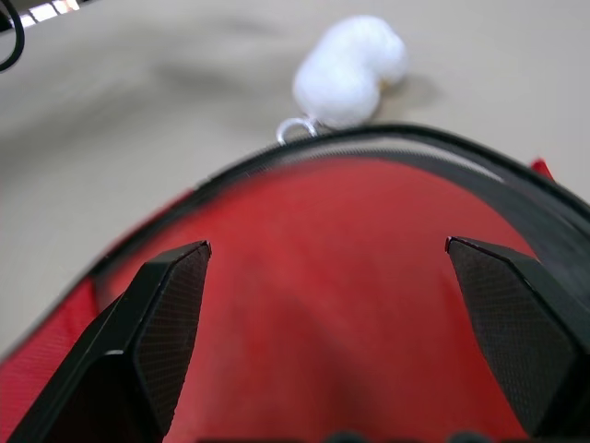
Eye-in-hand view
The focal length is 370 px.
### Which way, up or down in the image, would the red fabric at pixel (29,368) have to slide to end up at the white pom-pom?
up

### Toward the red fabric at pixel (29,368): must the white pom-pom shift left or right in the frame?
left

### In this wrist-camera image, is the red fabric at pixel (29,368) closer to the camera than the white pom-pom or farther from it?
closer

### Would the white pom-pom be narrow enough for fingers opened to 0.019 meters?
no

